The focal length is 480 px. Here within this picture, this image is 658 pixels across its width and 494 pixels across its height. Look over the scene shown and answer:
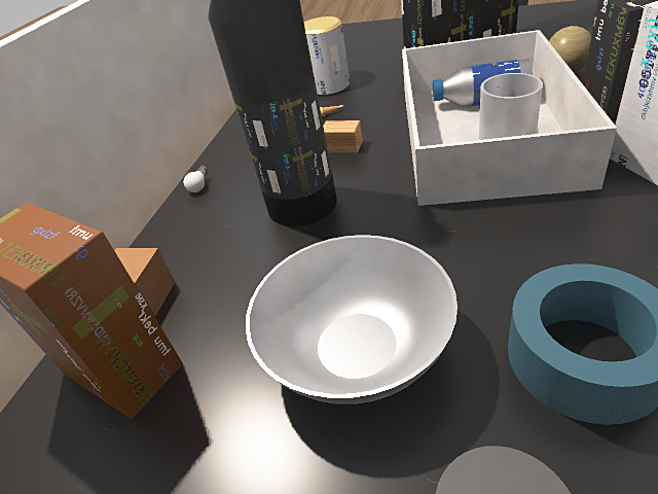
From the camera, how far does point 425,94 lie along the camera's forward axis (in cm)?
77.2

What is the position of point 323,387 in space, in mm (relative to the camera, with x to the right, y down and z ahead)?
(-5, 113, 387)

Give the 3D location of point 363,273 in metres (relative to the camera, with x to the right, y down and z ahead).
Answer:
(0.033, 0.025, 0.458)

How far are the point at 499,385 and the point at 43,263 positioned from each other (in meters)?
0.34

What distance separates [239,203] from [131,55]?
28.5 cm

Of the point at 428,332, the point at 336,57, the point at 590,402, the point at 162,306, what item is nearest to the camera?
the point at 590,402

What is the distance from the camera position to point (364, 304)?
1.490 ft

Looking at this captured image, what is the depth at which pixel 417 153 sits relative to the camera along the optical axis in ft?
1.70

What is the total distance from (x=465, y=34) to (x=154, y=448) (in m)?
0.77

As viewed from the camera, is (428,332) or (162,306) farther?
(162,306)

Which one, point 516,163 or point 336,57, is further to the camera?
point 336,57

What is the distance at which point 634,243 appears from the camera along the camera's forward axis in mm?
464

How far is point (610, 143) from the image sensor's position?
49.5 centimetres

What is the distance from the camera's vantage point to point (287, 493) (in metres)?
0.34

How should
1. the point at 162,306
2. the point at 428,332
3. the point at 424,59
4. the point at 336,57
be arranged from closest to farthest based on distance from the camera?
the point at 428,332 < the point at 162,306 < the point at 424,59 < the point at 336,57

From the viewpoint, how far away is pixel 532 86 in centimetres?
56.3

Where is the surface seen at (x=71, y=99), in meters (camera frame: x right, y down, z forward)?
(-0.318, -0.182, 0.593)

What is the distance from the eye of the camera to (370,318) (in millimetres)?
442

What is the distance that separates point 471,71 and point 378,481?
561 millimetres

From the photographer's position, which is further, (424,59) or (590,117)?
(424,59)

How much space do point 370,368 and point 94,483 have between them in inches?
9.14

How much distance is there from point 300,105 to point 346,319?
217 mm

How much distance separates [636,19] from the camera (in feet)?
1.81
